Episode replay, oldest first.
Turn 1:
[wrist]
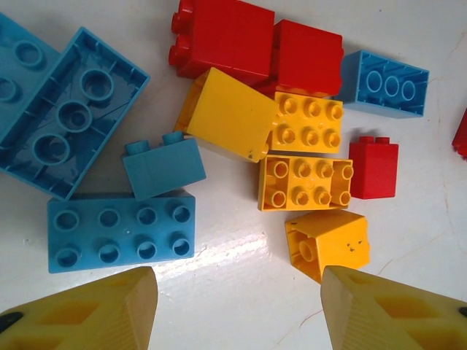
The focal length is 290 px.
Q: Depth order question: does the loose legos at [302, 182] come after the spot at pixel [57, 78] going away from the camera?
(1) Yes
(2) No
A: (1) Yes
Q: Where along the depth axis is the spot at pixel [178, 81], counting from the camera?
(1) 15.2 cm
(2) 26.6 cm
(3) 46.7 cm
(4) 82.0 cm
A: (1) 15.2 cm
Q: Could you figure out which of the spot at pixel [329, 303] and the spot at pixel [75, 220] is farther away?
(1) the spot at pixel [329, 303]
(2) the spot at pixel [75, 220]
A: (2) the spot at pixel [75, 220]
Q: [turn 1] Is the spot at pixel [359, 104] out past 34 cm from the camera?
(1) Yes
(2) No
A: (2) No
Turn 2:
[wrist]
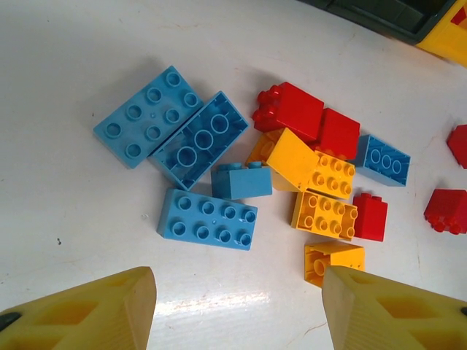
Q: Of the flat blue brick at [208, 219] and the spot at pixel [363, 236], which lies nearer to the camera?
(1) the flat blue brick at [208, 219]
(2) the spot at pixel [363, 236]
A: (1) the flat blue brick at [208, 219]
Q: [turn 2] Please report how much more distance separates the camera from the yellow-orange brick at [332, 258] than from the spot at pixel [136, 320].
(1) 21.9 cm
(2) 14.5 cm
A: (2) 14.5 cm
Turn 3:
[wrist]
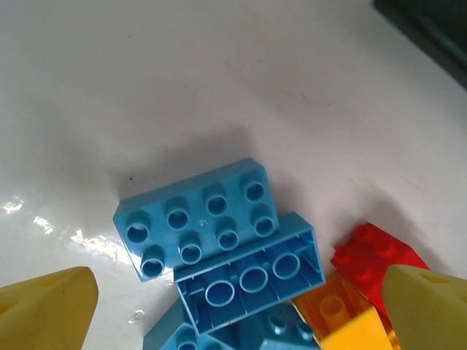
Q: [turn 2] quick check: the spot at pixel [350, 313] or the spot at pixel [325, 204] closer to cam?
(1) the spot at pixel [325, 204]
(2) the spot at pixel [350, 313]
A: (2) the spot at pixel [350, 313]
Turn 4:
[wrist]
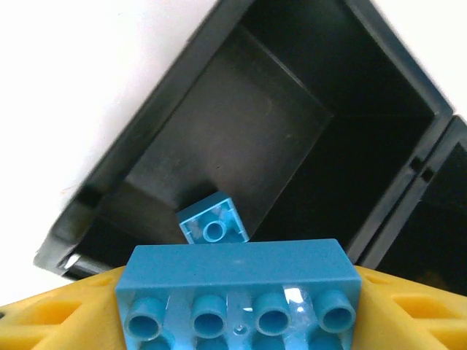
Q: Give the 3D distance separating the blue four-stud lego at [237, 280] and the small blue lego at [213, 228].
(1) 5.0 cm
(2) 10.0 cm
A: (2) 10.0 cm
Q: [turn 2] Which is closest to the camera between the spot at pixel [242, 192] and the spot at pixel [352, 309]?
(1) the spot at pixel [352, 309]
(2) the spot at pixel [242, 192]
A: (1) the spot at pixel [352, 309]
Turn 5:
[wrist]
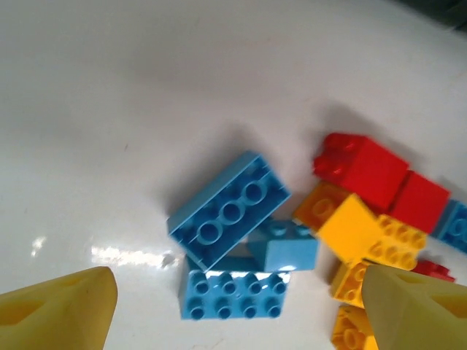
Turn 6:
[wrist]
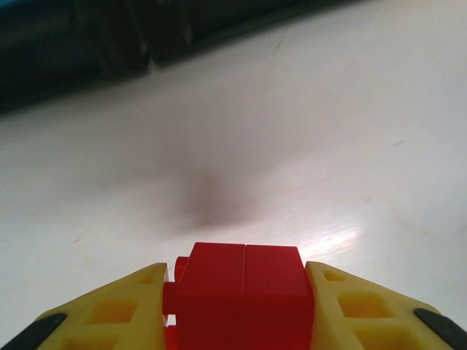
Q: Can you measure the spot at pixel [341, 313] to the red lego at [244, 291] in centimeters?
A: 2.4 cm
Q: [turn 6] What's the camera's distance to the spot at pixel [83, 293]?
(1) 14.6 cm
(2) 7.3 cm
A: (1) 14.6 cm
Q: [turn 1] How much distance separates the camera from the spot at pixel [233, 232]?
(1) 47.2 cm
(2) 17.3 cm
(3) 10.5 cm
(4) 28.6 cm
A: (2) 17.3 cm
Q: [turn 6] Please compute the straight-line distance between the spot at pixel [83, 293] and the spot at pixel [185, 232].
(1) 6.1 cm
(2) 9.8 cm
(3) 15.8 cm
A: (1) 6.1 cm
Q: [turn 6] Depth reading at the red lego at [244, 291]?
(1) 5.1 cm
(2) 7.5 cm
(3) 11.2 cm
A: (2) 7.5 cm
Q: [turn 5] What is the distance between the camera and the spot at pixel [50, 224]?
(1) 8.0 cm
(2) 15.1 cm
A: (2) 15.1 cm
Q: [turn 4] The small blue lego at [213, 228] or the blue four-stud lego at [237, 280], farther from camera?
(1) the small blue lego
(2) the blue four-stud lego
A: (1) the small blue lego
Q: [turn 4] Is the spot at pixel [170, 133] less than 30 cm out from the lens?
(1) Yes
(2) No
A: (1) Yes
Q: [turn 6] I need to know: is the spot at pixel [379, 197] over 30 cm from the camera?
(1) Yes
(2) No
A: (2) No
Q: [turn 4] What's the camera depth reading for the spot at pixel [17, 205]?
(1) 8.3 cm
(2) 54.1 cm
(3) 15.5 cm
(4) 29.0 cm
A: (3) 15.5 cm
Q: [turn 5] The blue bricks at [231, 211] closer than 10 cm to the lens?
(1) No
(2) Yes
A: (1) No
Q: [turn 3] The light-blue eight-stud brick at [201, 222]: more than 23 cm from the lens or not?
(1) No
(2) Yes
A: (1) No
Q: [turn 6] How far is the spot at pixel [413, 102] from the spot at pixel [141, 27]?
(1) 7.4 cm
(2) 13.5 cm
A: (2) 13.5 cm
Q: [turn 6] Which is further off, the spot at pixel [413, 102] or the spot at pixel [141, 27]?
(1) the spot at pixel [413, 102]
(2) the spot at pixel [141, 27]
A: (1) the spot at pixel [413, 102]
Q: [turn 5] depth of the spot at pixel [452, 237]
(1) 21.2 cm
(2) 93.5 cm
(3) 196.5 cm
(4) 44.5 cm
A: (1) 21.2 cm
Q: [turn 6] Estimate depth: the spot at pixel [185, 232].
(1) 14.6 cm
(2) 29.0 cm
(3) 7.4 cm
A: (1) 14.6 cm
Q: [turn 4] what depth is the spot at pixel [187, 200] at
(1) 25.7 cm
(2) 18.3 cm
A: (2) 18.3 cm
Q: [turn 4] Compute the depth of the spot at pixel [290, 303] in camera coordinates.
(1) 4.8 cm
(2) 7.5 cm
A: (2) 7.5 cm
